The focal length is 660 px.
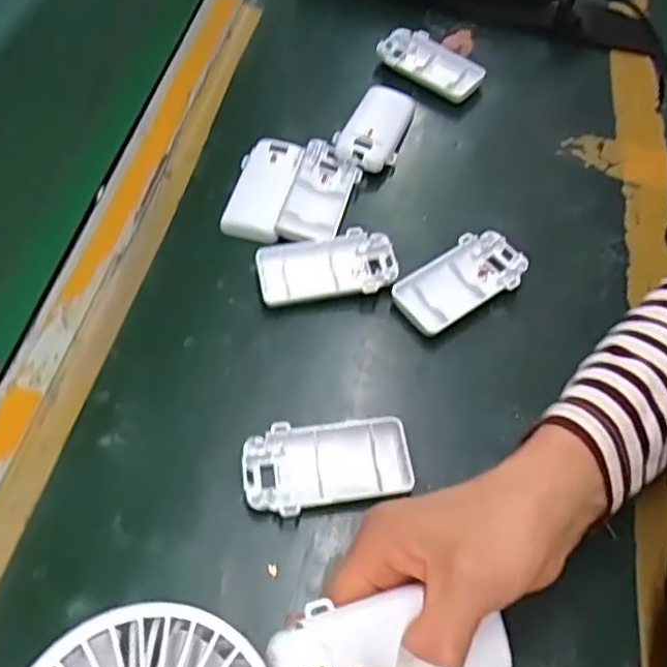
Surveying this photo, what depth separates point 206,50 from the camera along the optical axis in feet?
1.915

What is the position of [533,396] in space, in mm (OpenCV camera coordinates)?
(126, 40, 420)

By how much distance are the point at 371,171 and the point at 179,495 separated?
28.5 cm

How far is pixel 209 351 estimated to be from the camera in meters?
0.436

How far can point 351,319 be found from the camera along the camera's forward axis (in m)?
0.454

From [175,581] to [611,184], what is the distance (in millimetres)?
437

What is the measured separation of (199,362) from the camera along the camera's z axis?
0.431 meters

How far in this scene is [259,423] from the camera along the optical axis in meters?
0.409

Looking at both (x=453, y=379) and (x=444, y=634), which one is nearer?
(x=444, y=634)

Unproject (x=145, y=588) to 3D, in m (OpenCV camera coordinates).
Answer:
(-0.098, 0.133, 0.353)

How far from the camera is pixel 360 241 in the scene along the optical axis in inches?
18.70

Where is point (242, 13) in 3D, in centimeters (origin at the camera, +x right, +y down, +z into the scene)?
(-8.6, -30.1, 61.8)

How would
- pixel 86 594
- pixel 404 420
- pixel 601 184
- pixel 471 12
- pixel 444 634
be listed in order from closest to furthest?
pixel 444 634
pixel 86 594
pixel 404 420
pixel 601 184
pixel 471 12

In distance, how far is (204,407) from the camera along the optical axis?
41.5cm

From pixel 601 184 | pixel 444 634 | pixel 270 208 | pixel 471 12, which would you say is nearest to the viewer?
pixel 444 634

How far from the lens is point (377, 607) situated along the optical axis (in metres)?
0.256

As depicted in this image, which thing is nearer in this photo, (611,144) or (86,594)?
(86,594)

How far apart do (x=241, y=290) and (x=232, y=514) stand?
0.511 feet

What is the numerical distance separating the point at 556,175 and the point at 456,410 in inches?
9.27

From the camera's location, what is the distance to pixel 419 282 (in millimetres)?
456

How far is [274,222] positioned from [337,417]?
0.503 feet

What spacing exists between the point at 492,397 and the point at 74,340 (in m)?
0.269

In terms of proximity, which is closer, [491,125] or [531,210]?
[531,210]
